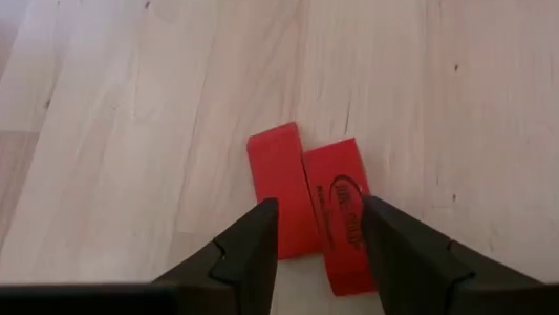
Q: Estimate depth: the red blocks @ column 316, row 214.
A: 114 millimeters
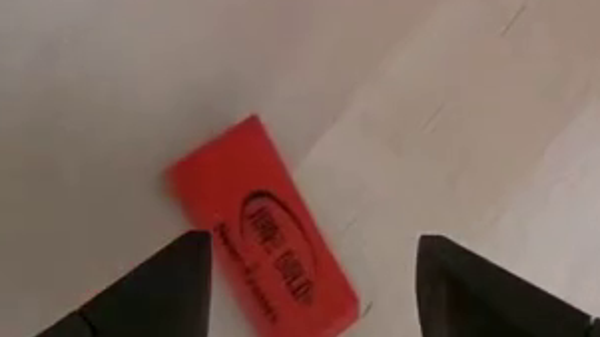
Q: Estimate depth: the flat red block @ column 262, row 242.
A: 119 millimeters
